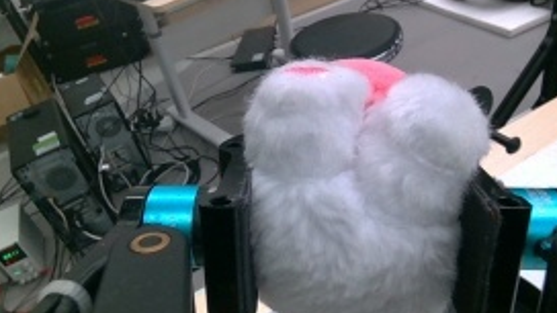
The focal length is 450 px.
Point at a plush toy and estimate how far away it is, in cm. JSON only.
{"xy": [365, 133], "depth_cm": 8.3}
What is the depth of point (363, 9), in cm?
257.6
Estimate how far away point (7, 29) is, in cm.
242.3
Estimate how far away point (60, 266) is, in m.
1.361
